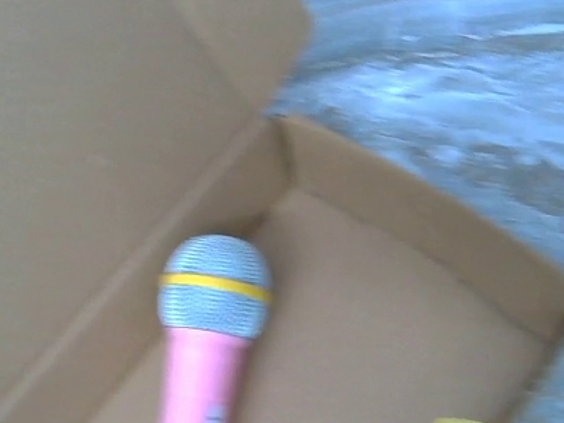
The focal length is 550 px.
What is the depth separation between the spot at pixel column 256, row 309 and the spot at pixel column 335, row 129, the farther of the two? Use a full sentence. Along the optical axis, the spot at pixel column 335, row 129 is offset behind the spot at pixel column 256, row 309 by 0.073 meters.
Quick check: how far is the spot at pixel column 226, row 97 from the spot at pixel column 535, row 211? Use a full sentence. Measured in 3D, the distance from the spot at pixel column 226, row 97 to the spot at pixel column 535, row 211 is 0.160 meters.
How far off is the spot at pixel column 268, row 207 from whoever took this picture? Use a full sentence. The distance from the camera to the spot at pixel column 268, row 207 is 0.313 meters.
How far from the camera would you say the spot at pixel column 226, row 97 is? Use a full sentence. The scene depth at the spot at pixel column 226, row 97 is 0.265 meters.
